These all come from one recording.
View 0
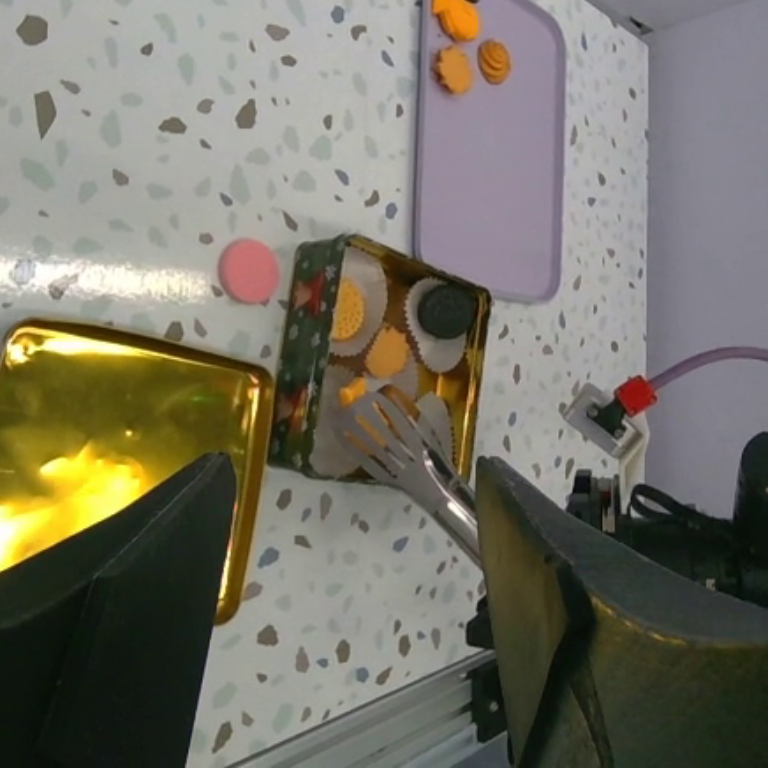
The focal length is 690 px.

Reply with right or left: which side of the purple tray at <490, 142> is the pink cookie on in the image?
Left.
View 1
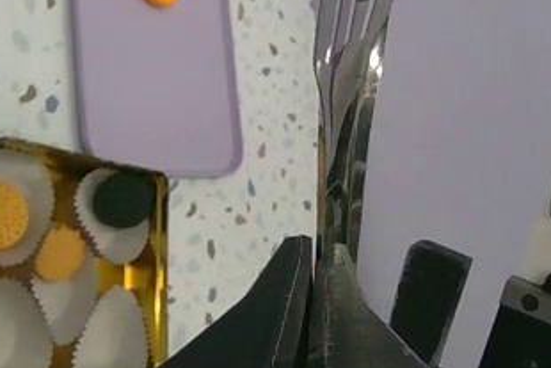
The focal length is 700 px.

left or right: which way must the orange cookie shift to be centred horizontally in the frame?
Right.
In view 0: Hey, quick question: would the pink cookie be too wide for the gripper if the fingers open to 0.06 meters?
No.
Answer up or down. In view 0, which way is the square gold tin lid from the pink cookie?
Down.
